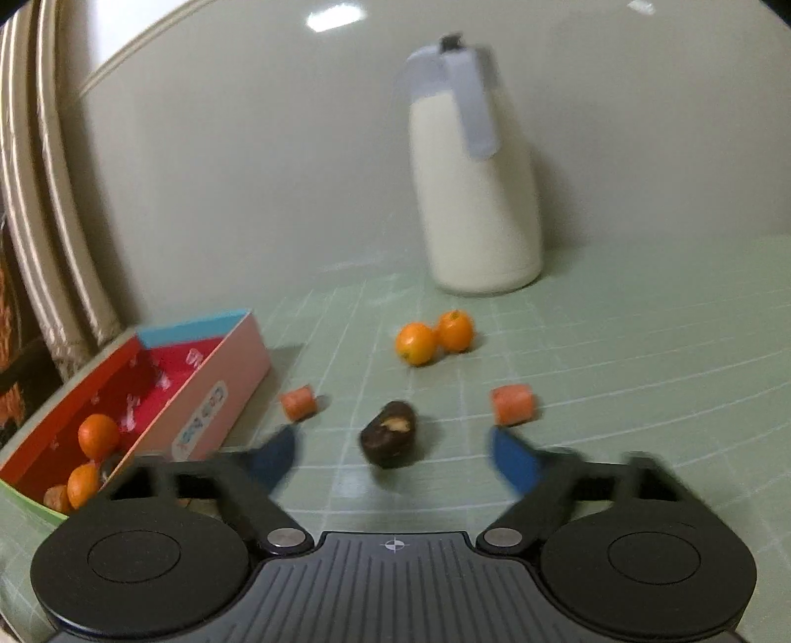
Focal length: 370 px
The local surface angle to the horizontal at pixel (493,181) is 86 degrees.
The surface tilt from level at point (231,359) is 87 degrees.
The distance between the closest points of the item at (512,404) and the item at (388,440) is 0.04 metres.
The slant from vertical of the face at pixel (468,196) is 3 degrees.
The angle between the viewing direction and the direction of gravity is 65 degrees.
